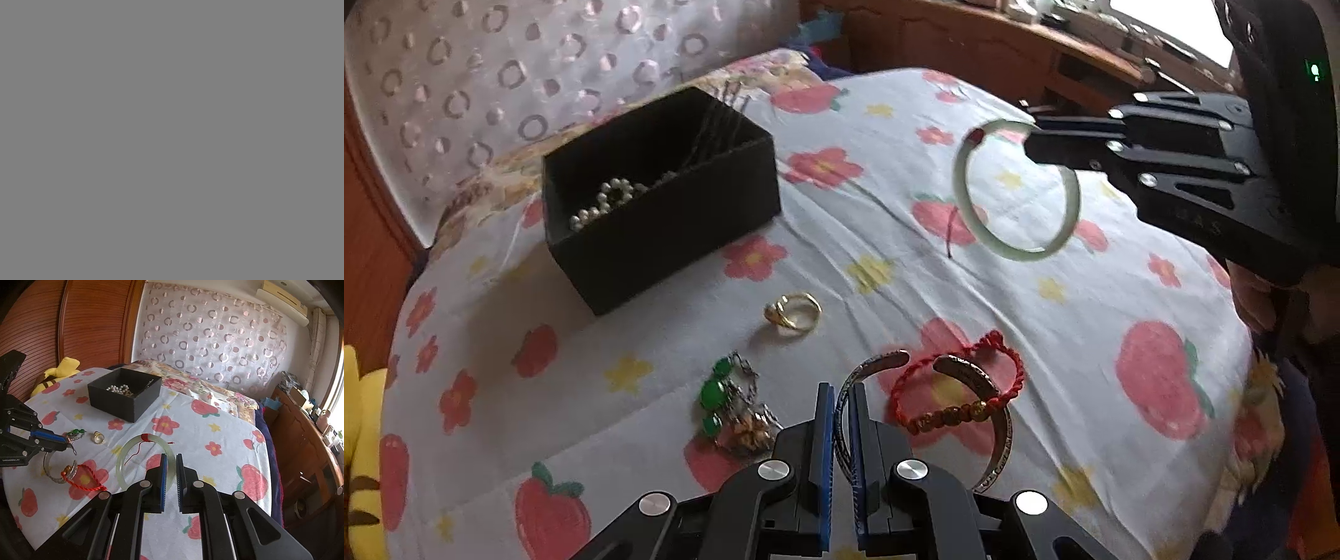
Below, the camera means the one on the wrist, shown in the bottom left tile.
estimated depth of the spot at column 90, row 447 = 188 mm
depth to the spot at column 67, row 360 = 483 mm
the spot at column 112, row 470 distance from viewpoint = 170 mm
the spot at column 126, row 439 z-depth = 218 mm
spatial distance the spot at column 231, row 509 to the spot at column 112, row 470 = 164 mm
depth at the spot at column 231, row 509 = 61 mm
spatial distance the spot at column 126, row 439 to the spot at column 67, row 360 = 665 mm
